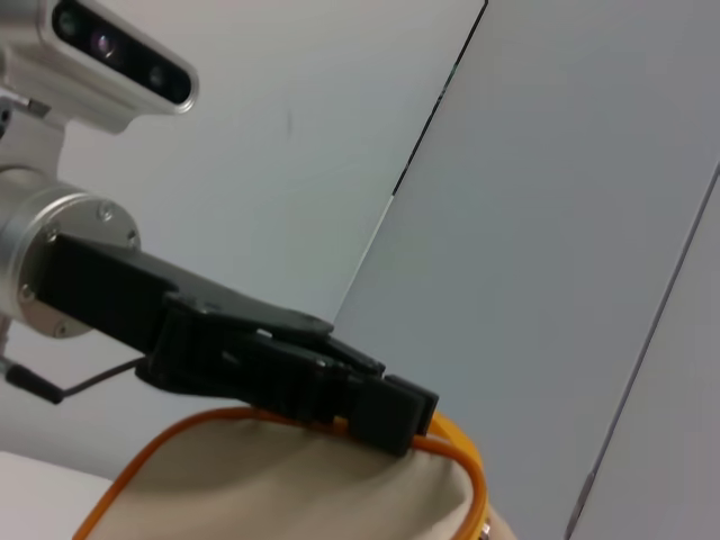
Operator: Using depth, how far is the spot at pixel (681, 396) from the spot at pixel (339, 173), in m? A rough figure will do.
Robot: 0.48 metres
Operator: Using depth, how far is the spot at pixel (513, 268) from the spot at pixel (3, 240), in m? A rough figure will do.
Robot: 0.52 metres
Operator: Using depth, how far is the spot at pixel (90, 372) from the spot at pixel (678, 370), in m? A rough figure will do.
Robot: 0.56 metres
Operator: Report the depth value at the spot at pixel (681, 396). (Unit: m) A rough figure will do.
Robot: 0.49 metres
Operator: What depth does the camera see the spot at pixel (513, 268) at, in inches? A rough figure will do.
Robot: 26 inches
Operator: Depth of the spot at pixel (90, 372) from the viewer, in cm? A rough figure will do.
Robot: 71 centimetres
